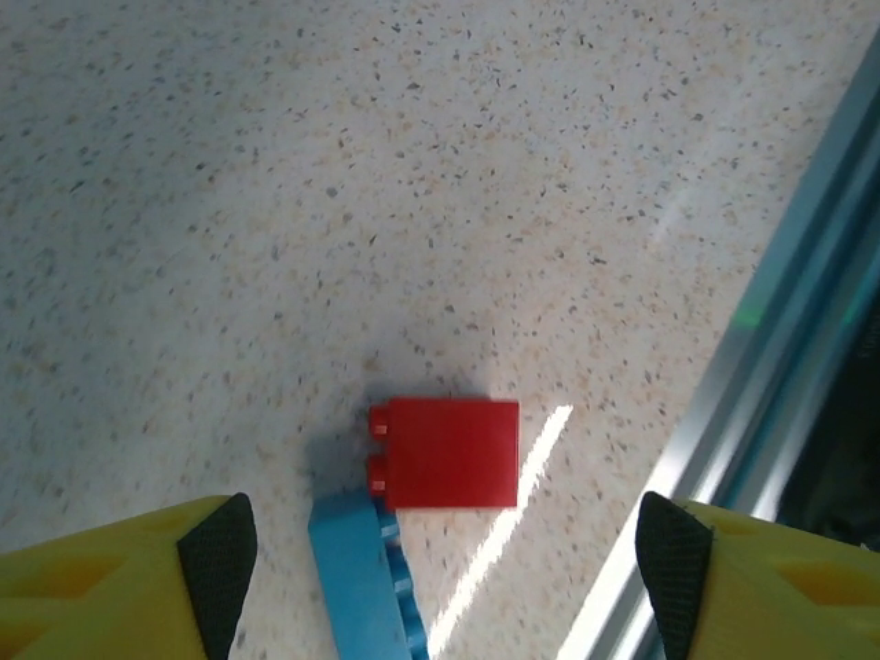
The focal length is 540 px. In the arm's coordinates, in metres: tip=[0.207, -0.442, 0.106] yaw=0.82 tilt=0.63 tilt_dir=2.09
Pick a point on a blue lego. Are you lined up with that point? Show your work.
Blue lego: pixel (365, 585)
Where the gripper would land if it went straight down: (404, 477)
Error right in the image ≈ -0.011 m
Error up in the image ≈ -0.029 m
Image right, in the arm's axes = (cos(yaw), sin(yaw)) = (cos(0.82), sin(0.82)) = (0.682, 0.731)
Image up, in the arm's axes = (-sin(yaw), cos(yaw)) = (-0.731, 0.682)
Move = error right · image right + error up · image up = -0.011 · (0.682, 0.731) + (-0.029) · (-0.731, 0.682) = (0.014, -0.028) m
Target = tip + move = (0.207, -0.442) + (0.014, -0.028) = (0.221, -0.470) m
Length of the move = √(0.014² + (-0.028)²) = 0.031 m
Lined up (within 0.02 m)? 0.031 ≥ 0.02, so no
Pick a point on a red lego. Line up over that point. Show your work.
Red lego: pixel (447, 451)
Where the gripper would land if it went straight down: (404, 477)
Error right in the image ≈ 0.012 m
Error up in the image ≈ 0.007 m
Image right, in the arm's axes = (cos(yaw), sin(yaw)) = (cos(0.82), sin(0.82)) = (0.682, 0.731)
Image up, in the arm's axes = (-sin(yaw), cos(yaw)) = (-0.731, 0.682)
Move = error right · image right + error up · image up = 0.012 · (0.682, 0.731) + 0.007 · (-0.731, 0.682) = (0.003, 0.014) m
Target = tip + move = (0.207, -0.442) + (0.003, 0.014) = (0.210, -0.428) m
Length of the move = √(0.003² + 0.014²) = 0.014 m
Lined up to begin with (within 0.02 m)? 0.014 < 0.02, so yes
